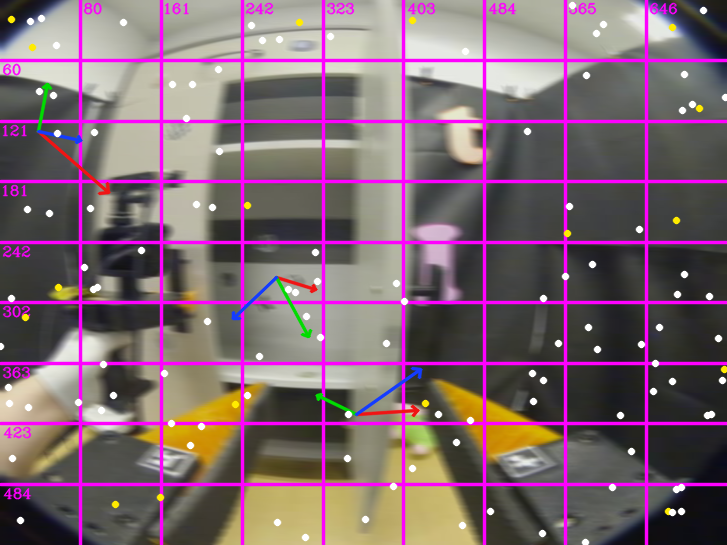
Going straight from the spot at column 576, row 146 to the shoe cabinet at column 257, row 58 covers 103.9 centimeters.
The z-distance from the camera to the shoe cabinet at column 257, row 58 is 38.4 centimeters.
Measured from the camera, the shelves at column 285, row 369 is 57.4 centimeters away.
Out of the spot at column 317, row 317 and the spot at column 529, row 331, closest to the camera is the spot at column 317, row 317.
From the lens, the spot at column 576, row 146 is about 77.2 centimeters away.
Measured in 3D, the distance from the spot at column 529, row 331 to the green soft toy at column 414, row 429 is 66.7 centimeters.
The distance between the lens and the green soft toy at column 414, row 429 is 77.1 centimeters.
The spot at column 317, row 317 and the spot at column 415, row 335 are 42.2 centimeters apart.
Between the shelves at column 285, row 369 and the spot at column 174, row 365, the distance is 22.9 centimeters.
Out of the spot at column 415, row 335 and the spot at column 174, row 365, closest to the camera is the spot at column 174, row 365.
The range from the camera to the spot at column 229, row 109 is 52.6 centimeters.
